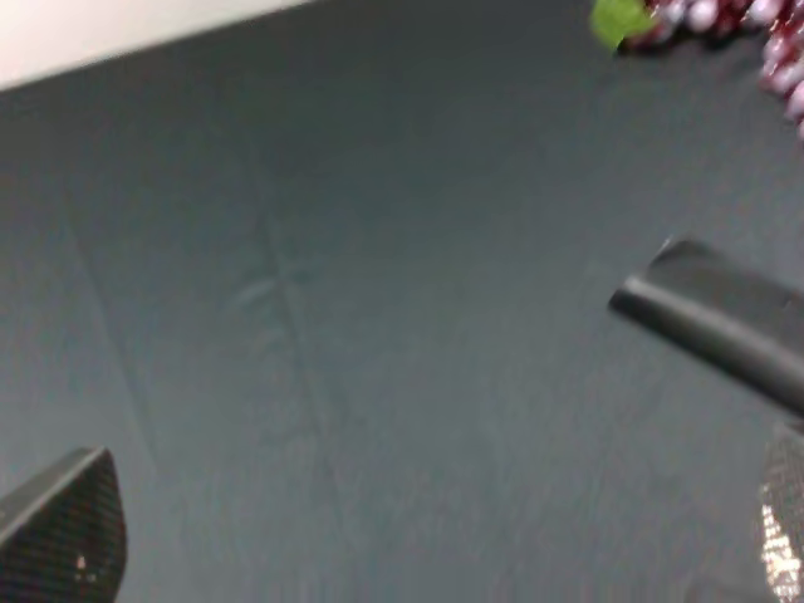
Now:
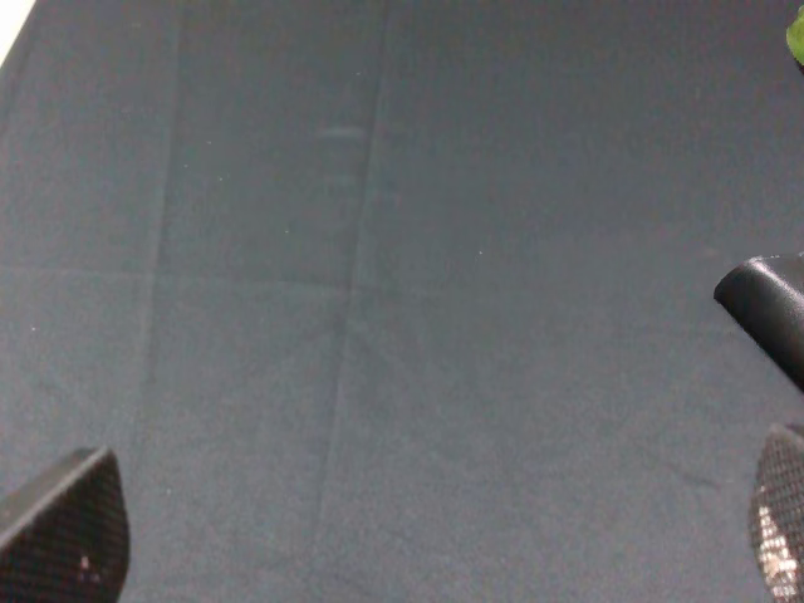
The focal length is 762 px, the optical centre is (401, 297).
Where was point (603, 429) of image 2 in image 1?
[564, 466]
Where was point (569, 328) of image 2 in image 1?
[508, 387]
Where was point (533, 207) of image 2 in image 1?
[440, 287]
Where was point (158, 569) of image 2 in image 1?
out of view
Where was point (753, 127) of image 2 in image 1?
[596, 122]
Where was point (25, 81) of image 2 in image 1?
out of view
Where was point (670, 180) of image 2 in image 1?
[543, 208]
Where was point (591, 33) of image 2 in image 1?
[428, 87]
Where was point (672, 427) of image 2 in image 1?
[617, 441]
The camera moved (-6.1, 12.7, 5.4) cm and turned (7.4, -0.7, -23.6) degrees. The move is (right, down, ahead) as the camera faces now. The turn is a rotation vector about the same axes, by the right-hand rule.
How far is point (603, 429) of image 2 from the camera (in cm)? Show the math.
Match in image 1: (564, 466)
Lens distortion: small
Corrected for the turn = (564, 466) rotated by (-7.4, 0.7, 23.6) degrees = (475, 627)
Shift in y = 627 - 429 = 198 px
Pixels from centre = 627 - 297 = 330 px
Depth = (focal length * move down - pixels from centre * move ahead) / shift = (762 * 12.7 - 330 * 5.4) / 198 = (9677.4 - 1782) / 198 = 7895.4 / 198 = 39.9 cm
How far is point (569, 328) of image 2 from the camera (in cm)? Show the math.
Match in image 1: (508, 387)
Lens distortion: small
Corrected for the turn = (508, 387) rotated by (-7.4, 0.7, 23.6) degrees = (454, 525)
Shift in y = 525 - 328 = 197 px
Pixels from centre = 525 - 297 = 228 px
Depth = (focal length * move down - pixels from centre * move ahead) / shift = (762 * 12.7 - 228 * 5.4) / 197 = (9677.4 - 1231.2) / 197 = 8446.2 / 197 = 42.9 cm
